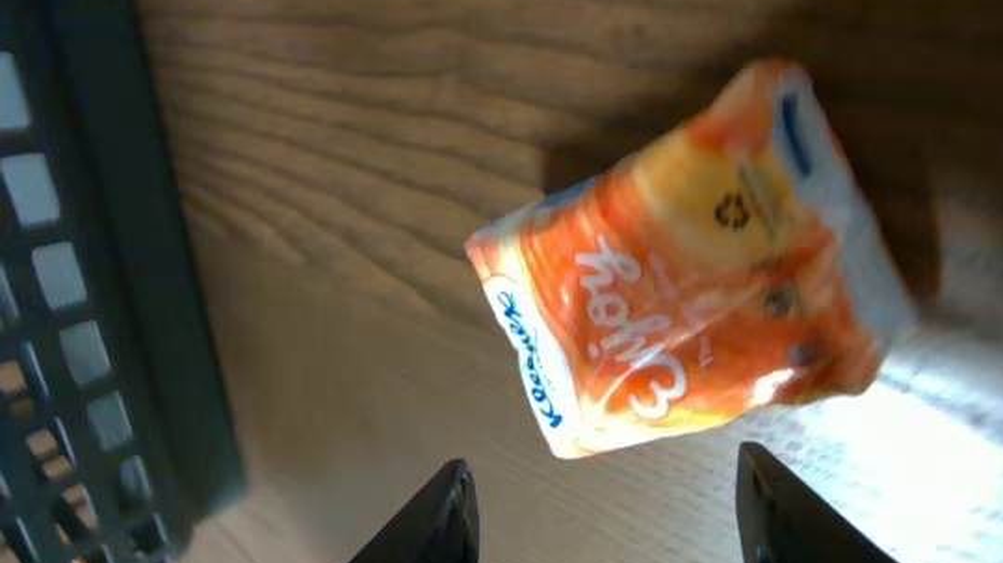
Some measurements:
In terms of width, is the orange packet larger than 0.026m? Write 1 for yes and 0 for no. 1
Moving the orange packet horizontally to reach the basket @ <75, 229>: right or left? Left
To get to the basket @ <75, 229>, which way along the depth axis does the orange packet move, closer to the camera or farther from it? Farther
